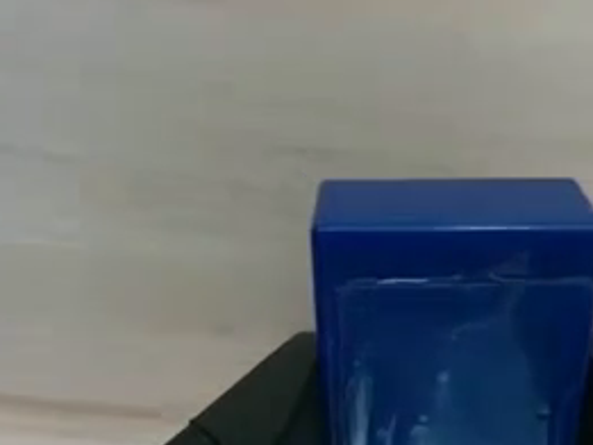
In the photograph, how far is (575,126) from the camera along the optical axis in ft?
0.38

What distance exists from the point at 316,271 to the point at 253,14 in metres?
0.05

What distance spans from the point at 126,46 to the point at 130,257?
36mm

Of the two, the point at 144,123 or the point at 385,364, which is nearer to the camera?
the point at 385,364

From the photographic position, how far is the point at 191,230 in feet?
0.42

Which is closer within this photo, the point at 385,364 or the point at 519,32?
the point at 385,364

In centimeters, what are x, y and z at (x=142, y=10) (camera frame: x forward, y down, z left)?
(11.6, -3.3, 2.3)

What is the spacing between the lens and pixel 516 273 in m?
0.08

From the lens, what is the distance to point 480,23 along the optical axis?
0.11 meters

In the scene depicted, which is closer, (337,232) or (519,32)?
(337,232)

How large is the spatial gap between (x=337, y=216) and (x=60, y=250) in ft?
0.22

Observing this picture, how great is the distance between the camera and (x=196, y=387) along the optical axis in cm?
13.9

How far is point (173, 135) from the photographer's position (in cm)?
12.3

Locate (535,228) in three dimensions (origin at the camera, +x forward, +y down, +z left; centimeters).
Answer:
(7.7, 0.1, -2.6)

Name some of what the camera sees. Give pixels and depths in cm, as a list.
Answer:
- blue box (453, 380): 8.3 cm

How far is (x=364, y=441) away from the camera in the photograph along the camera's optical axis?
8.7cm

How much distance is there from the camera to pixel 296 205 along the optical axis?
0.411 feet
